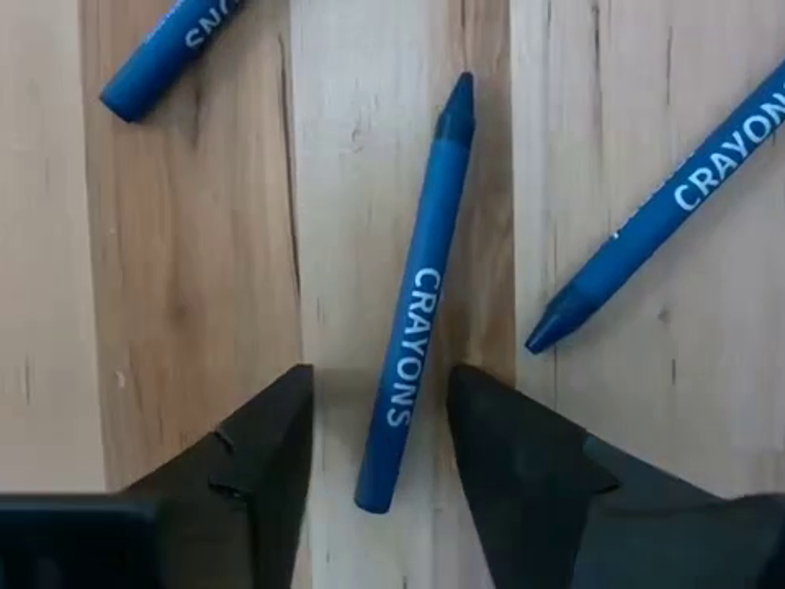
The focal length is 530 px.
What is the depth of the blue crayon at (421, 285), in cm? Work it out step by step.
True size ~ 8.7 cm
Edge pixels: (372, 512), (468, 75)
Size in pixels = sqrt((468 - 372)**2 + (512 - 75)**2) = 447 px
Depth = focal length * true size / size in pixels = 530 * 8.7 / 447 = 10.3 cm
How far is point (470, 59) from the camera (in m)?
0.105
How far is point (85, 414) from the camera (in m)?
0.114
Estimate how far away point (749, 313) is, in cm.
10.6
